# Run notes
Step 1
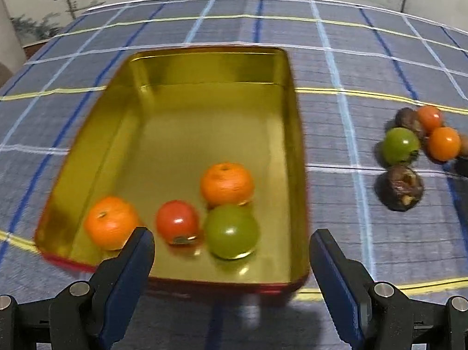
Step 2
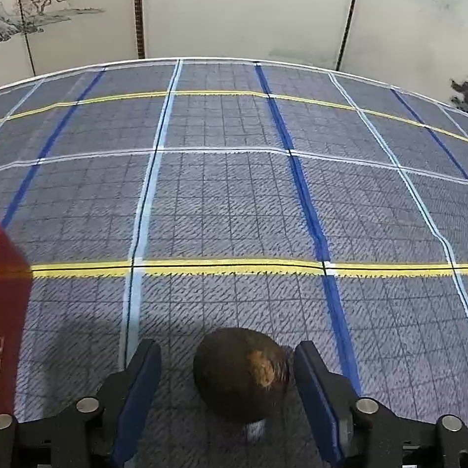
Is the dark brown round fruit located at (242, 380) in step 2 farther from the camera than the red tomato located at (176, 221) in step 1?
no
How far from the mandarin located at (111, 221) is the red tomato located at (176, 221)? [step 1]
about 46 mm
